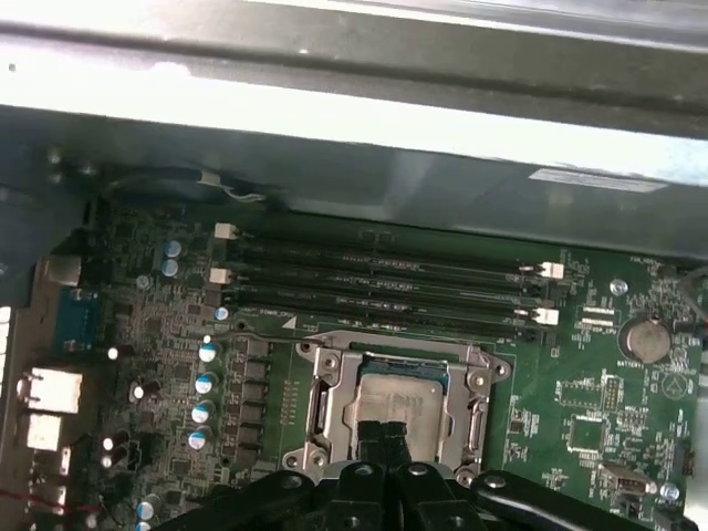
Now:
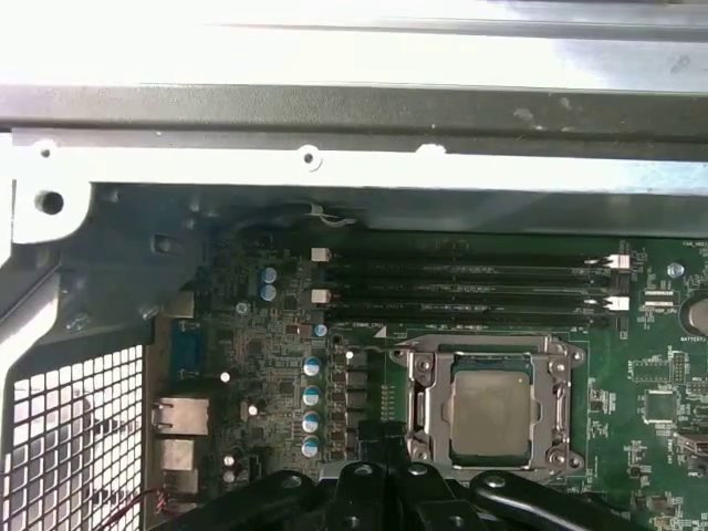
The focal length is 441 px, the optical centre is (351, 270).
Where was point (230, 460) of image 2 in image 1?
[109, 444]
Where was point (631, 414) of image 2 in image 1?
[554, 439]
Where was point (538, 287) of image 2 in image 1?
[465, 290]
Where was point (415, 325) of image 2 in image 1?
[327, 319]
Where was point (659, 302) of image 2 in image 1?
[598, 320]
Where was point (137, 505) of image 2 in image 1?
out of view
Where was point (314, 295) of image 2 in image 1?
[213, 275]
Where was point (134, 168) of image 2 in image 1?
out of view
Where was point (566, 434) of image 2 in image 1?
[479, 454]
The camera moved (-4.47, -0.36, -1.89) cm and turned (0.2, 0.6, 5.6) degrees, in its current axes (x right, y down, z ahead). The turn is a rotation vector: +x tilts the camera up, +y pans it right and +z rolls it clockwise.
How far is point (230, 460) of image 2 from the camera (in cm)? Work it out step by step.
Same point in image 1: (109, 444)
Lens distortion: small
Corrected for the turn = (109, 444) rotated by (-0.2, -0.6, -5.6) degrees = (121, 470)
Disparity in x = 121 - 230 = -109 px
Pixels from centre = 121 - 351 = -230 px
Depth = (focal length * move right - pixels from centre * move ahead) / disparity = (441 * (-4.47) - (-230) * (-1.89)) / (-109) = (-1971.27 - 434.7) / (-109) = -2405.97 / (-109) = 22.1 cm
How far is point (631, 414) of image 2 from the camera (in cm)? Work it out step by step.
Same point in image 1: (554, 439)
Lens distortion: small
Corrected for the turn = (554, 439) rotated by (-0.2, -0.6, -5.6) degrees = (564, 420)
Disparity in x = 564 - 631 = -67 px
Pixels from centre = 564 - 351 = 213 px
Depth = (focal length * move right - pixels from centre * move ahead) / disparity = (441 * (-4.47) - 213 * (-1.89)) / (-67) = (-1971.27 - (-402.57)) / (-67) = -1568.7 / (-67) = 23.4 cm
